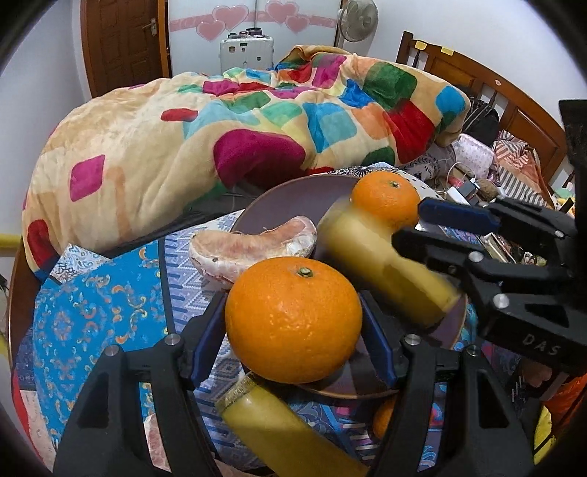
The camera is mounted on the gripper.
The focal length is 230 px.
Which object has the greater depth, the dark brown round plate @ [290, 198] or the small orange fruit @ [383, 418]? Answer: The dark brown round plate is farther.
Does the camera see the surface at [378, 313] at a greater distance than the surface at [454, 211]? (yes/no) Answer: No.
Of the pale pink peeled pomelo wedge @ [253, 250] and the surface at [132, 251], which one is farther from the camera? Answer: The surface at [132, 251] is farther.
Please identify which of the surface at [479, 153] and the surface at [319, 344] is nearest the camera. Answer: That would be the surface at [319, 344].
Give the depth of the surface at [284, 228] relative to the camera. Answer: Around 168 millimeters.
How far is the surface at [293, 67] from me, looking through this camera? Answer: Close to 786 millimeters.
Give an estimate of the distance between the dark brown round plate @ [290, 198] and the pale pink peeled pomelo wedge @ [253, 250]. Answer: About 75 millimeters.
